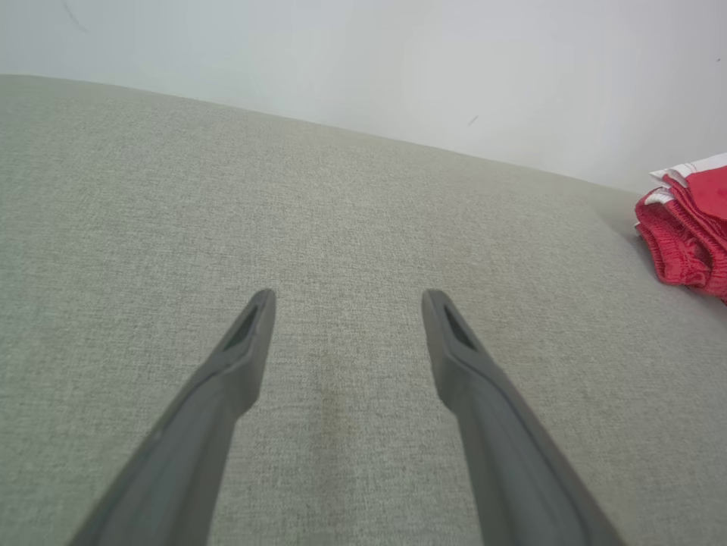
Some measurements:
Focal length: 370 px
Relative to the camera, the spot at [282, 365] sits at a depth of 16 cm.
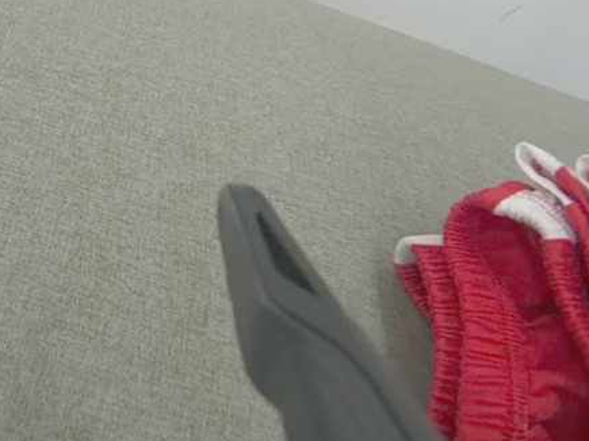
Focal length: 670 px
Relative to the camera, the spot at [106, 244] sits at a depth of 21 cm.
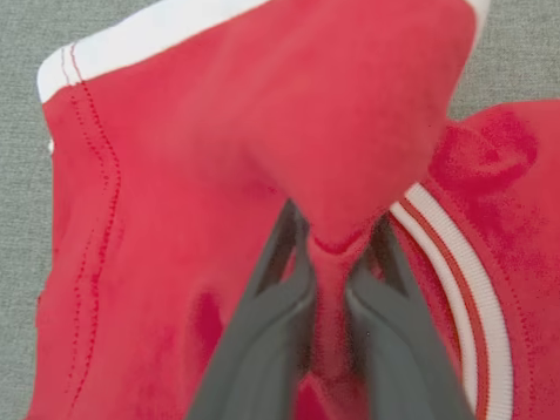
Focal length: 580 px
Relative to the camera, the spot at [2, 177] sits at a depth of 25 cm.
